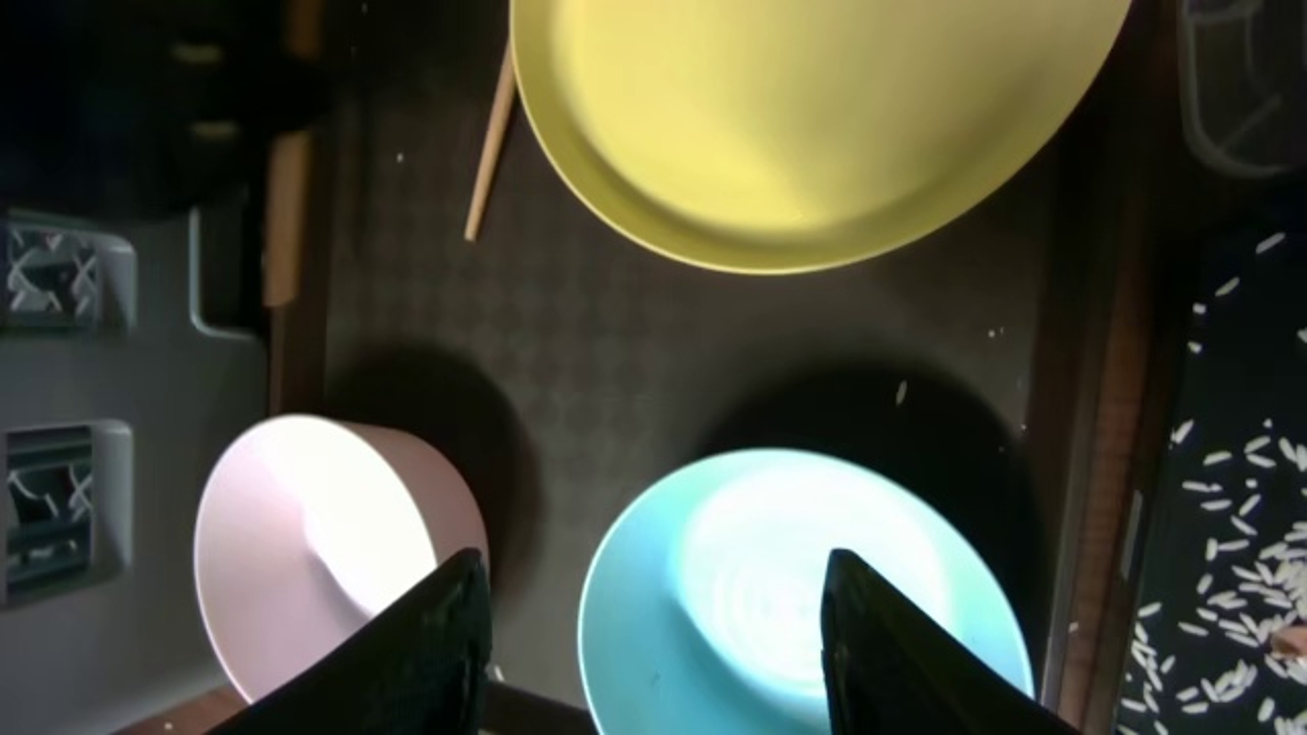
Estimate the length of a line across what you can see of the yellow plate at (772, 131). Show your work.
Actual span ≈ 15.5 cm
Edges: (538, 136), (1050, 136)
Span in pixels = 1050 - 538 = 512 px
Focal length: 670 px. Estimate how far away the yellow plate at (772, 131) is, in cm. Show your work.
Distance = focal length * actual span / span in pixels = 670 * 15.5 / 512 = 20.3 cm
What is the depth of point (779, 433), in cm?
22.0
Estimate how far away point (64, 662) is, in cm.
24.2
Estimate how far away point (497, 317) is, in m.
0.26
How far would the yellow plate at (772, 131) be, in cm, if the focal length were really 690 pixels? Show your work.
Distance = focal length * actual span / span in pixels = 690 * 15.5 / 512 = 20.9 cm
